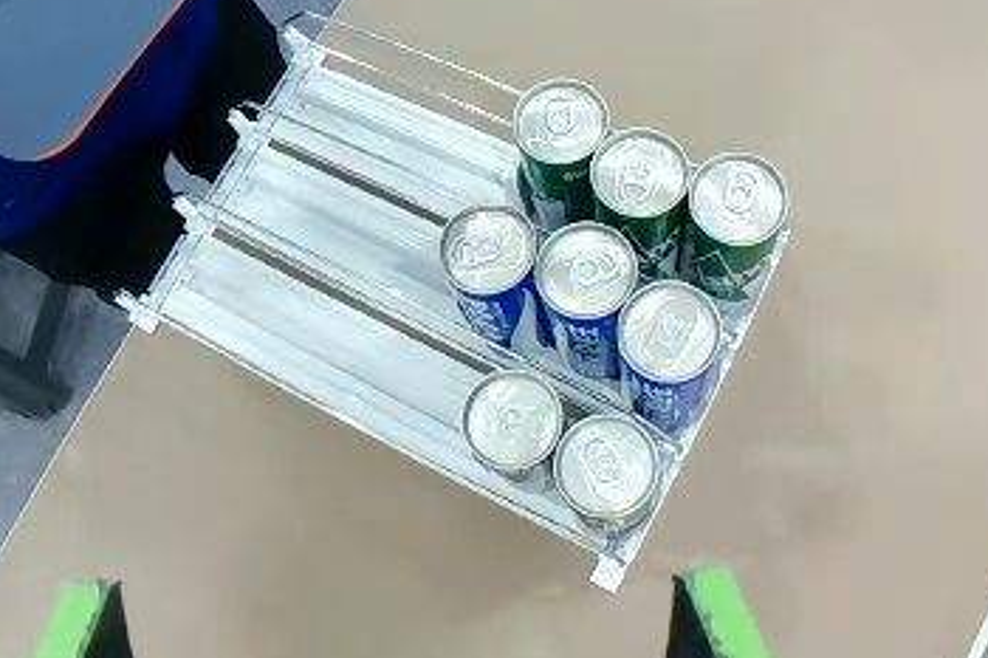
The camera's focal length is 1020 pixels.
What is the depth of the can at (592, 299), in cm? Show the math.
Actual span ≈ 4.4 cm
Edge pixels: (537, 288), (622, 306)
Apparent span = √((622 − 537)² + (306 − 288)²) = 87 px
Depth = focal length × actual span ÷ apparent span = 1020 × 4.4 ÷ 87 = 51.6 cm
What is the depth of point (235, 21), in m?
0.935
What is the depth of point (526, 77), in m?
0.707
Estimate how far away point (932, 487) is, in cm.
55.8
